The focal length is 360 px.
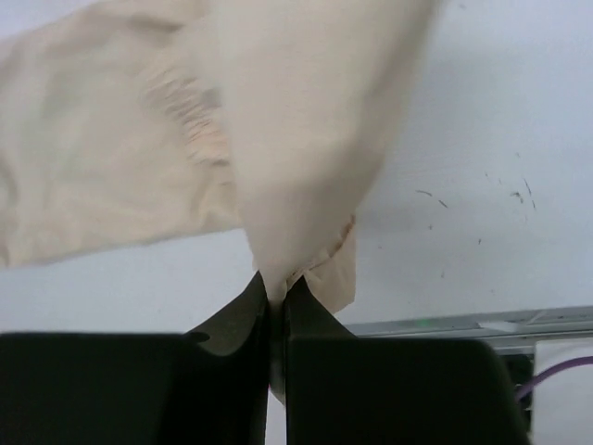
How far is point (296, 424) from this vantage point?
0.095ft

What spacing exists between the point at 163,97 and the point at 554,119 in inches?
14.28

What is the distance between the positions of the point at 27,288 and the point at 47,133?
20.6 cm

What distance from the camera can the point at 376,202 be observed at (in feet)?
1.191

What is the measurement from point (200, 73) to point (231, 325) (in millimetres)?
316

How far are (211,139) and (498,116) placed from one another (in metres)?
0.267

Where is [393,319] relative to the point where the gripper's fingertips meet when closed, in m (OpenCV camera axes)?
(0.114, 0.085, 0.255)

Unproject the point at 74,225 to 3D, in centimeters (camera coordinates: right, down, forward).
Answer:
(-25.5, -0.3, 41.3)

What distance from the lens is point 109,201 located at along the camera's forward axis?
1.302 ft

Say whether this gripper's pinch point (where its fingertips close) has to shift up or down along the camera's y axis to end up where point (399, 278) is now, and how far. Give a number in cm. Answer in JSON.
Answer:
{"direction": "down", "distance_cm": 3.7}

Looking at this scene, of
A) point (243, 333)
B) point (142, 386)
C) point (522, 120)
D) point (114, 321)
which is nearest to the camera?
point (142, 386)

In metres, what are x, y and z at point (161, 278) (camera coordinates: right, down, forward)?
(-0.158, 0.059, 0.423)

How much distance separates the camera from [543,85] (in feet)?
1.021

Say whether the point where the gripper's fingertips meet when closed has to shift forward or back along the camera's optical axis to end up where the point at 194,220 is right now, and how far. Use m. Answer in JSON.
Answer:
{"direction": "forward", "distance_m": 0.242}

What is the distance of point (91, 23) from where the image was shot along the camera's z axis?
0.339 meters

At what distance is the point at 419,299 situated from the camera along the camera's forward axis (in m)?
0.392

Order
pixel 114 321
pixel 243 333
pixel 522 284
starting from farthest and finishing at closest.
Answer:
pixel 114 321, pixel 522 284, pixel 243 333

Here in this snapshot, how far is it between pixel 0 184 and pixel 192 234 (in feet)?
0.747

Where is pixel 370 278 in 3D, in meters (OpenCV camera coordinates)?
(0.079, 0.054, 0.391)

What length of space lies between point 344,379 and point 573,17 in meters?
0.390

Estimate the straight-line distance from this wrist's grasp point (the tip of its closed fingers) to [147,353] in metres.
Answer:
0.117

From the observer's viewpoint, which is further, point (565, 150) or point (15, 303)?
point (15, 303)

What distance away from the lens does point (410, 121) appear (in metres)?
0.334

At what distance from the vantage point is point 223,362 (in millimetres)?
44

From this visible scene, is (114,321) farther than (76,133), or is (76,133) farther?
(114,321)

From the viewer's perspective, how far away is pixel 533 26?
0.978ft
